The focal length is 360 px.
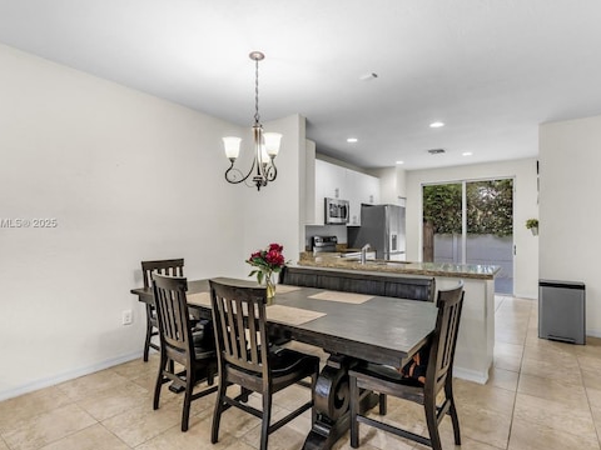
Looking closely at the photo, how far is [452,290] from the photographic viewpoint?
174cm

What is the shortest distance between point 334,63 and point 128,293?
2.68m

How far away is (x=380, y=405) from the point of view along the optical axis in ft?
7.71

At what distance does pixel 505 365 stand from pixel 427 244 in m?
4.29

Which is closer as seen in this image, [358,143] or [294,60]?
[294,60]

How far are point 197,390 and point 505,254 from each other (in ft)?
19.7

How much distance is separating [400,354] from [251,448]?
1101mm

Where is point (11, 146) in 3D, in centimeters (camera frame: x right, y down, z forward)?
(-211, -57, 257)

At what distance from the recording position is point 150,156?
11.3 ft

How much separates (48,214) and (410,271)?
3011 millimetres

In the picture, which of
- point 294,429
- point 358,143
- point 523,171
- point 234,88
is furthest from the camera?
point 523,171

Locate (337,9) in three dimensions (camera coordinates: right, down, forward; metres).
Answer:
(0.21, -1.25, 2.06)

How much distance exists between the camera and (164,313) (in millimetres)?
2336

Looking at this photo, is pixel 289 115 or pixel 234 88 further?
pixel 289 115

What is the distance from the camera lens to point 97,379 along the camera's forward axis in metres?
2.89

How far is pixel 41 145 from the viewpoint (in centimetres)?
271

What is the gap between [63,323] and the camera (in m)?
2.83

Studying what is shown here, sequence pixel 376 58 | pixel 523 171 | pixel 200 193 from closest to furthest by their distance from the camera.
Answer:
pixel 376 58, pixel 200 193, pixel 523 171

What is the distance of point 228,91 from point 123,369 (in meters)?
2.66

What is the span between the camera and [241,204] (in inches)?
173

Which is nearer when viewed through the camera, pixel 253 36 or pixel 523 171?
pixel 253 36

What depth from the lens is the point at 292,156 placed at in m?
3.99

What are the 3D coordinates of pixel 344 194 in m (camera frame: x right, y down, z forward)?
(0.69, -0.48, 5.58)
